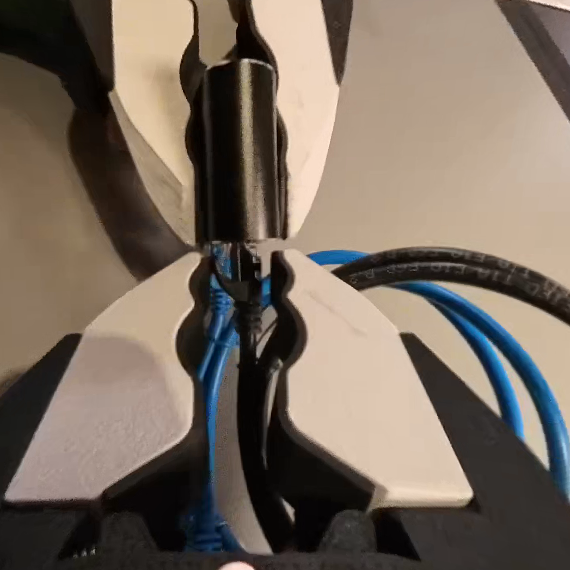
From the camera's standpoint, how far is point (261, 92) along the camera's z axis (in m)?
0.129

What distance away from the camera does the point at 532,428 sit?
0.794 ft

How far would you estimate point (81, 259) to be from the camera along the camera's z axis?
0.666ft

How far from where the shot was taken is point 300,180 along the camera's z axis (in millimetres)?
144

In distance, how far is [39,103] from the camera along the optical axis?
0.771 ft

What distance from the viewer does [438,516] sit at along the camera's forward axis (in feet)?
0.209

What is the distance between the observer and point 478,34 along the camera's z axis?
1.386 ft

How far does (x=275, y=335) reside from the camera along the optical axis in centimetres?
11.7

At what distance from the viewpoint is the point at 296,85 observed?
0.148m
